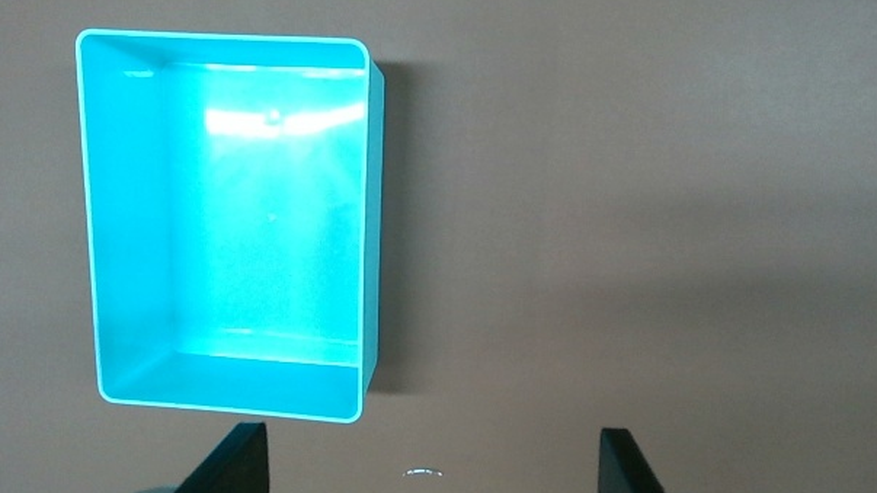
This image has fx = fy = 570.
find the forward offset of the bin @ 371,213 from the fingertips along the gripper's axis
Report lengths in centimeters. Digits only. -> 35.3
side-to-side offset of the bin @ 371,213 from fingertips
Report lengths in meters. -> left: 0.079
